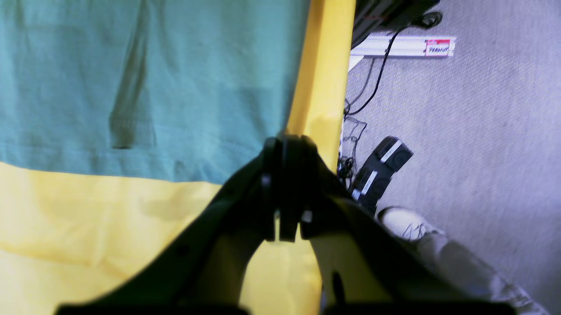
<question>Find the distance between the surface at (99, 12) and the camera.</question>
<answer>15.4 cm.</answer>
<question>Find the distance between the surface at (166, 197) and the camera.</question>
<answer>18.8 cm.</answer>
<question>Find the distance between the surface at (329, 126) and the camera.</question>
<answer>17.6 cm.</answer>
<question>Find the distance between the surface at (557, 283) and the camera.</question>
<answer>105.8 cm.</answer>
